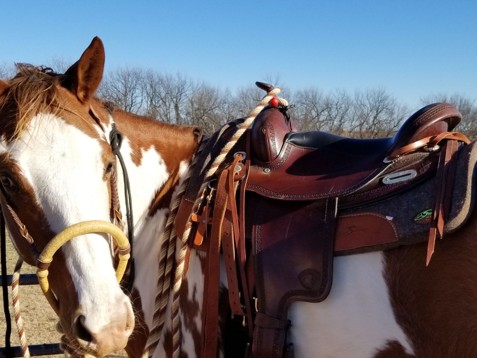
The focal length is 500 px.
In this image, the depth of the leather keeper loop seen at (x=270, y=321) is roughly 1.2 metres.
